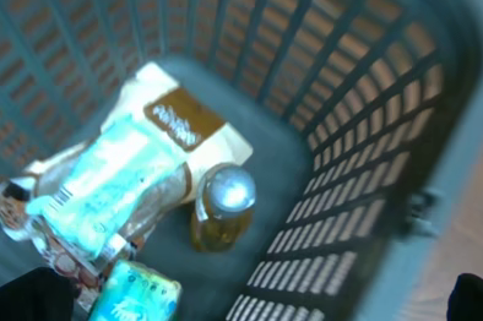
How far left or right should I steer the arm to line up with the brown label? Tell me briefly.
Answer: Should be 83 millimetres to the left.
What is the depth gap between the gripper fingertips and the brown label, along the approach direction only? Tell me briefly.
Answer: About 323 millimetres.
